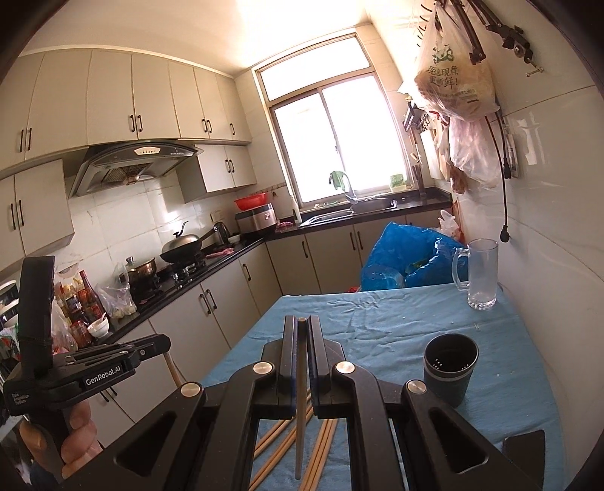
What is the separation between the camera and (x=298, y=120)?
6.597 feet

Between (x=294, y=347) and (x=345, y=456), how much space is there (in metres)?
0.28

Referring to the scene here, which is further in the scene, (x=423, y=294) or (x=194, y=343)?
(x=194, y=343)

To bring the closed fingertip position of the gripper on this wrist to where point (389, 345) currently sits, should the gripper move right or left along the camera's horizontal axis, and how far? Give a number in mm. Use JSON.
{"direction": "right", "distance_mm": 192}

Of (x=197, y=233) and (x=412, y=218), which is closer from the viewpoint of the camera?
(x=412, y=218)

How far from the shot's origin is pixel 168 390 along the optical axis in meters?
0.91

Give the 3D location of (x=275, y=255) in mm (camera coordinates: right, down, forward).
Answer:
(-177, -55, 1887)

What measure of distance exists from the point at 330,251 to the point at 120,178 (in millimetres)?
1592

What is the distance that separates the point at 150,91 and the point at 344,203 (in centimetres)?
189.9

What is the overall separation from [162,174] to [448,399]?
207.6 cm

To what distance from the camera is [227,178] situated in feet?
6.24

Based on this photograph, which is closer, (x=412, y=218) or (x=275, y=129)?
(x=412, y=218)

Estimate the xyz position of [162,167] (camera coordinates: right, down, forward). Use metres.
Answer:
(-0.977, -0.681, 1.366)

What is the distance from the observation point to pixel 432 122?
1069 mm

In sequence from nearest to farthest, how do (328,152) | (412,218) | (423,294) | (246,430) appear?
(246,430) → (423,294) → (412,218) → (328,152)

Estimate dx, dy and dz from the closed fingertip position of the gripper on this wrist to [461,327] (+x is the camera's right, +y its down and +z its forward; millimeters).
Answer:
(352, 105, 264)

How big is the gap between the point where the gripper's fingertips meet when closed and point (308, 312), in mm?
548

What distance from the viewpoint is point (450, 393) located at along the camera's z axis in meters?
0.23

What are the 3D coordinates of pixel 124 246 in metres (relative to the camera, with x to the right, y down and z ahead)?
(-1.191, -0.109, 1.268)

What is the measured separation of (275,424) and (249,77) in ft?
9.11

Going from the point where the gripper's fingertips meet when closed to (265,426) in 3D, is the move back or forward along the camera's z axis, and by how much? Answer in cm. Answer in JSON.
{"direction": "forward", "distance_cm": 19.1}

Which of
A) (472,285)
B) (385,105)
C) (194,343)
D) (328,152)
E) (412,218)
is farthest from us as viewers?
(328,152)

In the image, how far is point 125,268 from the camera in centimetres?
89.2

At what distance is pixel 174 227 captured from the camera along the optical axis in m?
1.70

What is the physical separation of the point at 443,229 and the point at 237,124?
6.635 feet

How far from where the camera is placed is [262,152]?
215.5 cm

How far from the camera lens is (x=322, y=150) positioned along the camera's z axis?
2.05 m
